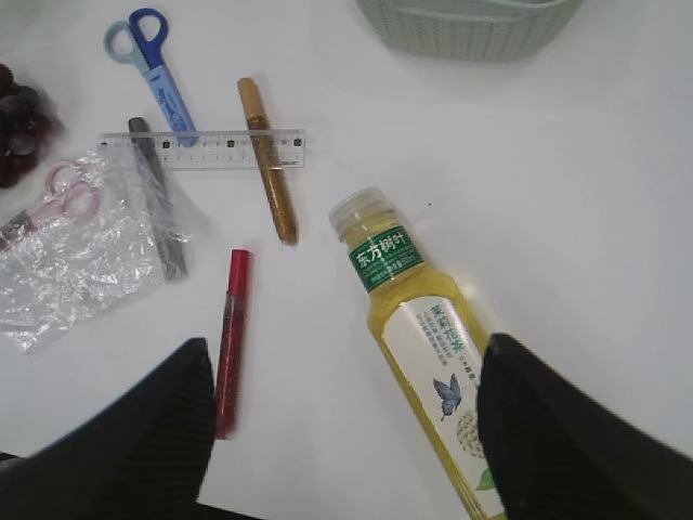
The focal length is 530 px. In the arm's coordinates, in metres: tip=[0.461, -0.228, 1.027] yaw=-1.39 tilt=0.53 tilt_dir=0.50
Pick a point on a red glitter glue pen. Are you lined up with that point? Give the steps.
Red glitter glue pen: pixel (234, 313)
Spot straight below the gripper: (396, 307)
Offset right in the image ≈ -0.116 m
Offset up in the image ≈ -0.007 m
Image right, in the arm's axes = (cos(yaw), sin(yaw)) = (cos(-1.39), sin(-1.39)) = (0.180, -0.984)
Image up, in the arm's axes = (-sin(yaw), cos(yaw)) = (0.984, 0.180)
Move = offset right * image right + offset up * image up = -0.116 * (0.180, -0.984) + (-0.007) * (0.984, 0.180) = (-0.028, 0.113) m
New position = tip + move = (0.461, -0.228) + (-0.028, 0.113) = (0.433, -0.115) m
Distance to move = sqrt((-0.028)^2 + 0.113^2) = 0.116 m
Lined up (within 0.02 m)? 0.116 >= 0.02, so no
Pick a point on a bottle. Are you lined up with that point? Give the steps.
Bottle: pixel (431, 338)
Spot straight below the gripper: (396, 307)
Offset right in the image ≈ 0.019 m
Offset up in the image ≈ -0.018 m
Image right, in the arm's axes = (cos(yaw), sin(yaw)) = (cos(-1.39), sin(-1.39)) = (0.180, -0.984)
Image up, in the arm's axes = (-sin(yaw), cos(yaw)) = (0.984, 0.180)
Move = offset right * image right + offset up * image up = 0.019 * (0.180, -0.984) + (-0.018) * (0.984, 0.180) = (-0.014, -0.022) m
New position = tip + move = (0.461, -0.228) + (-0.014, -0.022) = (0.447, -0.250) m
Distance to move = sqrt((-0.014)^2 + (-0.022)^2) = 0.026 m
Lined up (within 0.02 m)? 0.026 >= 0.02, so no
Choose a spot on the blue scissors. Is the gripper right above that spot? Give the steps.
Blue scissors: pixel (145, 56)
Spot straight below the gripper: (396, 307)
Offset right in the image ≈ -0.201 m
Offset up in the image ≈ 0.193 m
Image right, in the arm's axes = (cos(yaw), sin(yaw)) = (cos(-1.39), sin(-1.39)) = (0.180, -0.984)
Image up, in the arm's axes = (-sin(yaw), cos(yaw)) = (0.984, 0.180)
Move = offset right * image right + offset up * image up = -0.201 * (0.180, -0.984) + 0.193 * (0.984, 0.180) = (0.154, 0.233) m
New position = tip + move = (0.461, -0.228) + (0.154, 0.233) = (0.615, 0.005) m
Distance to move = sqrt(0.154^2 + 0.233^2) = 0.279 m
Lined up (within 0.02 m)? 0.279 >= 0.02, so no
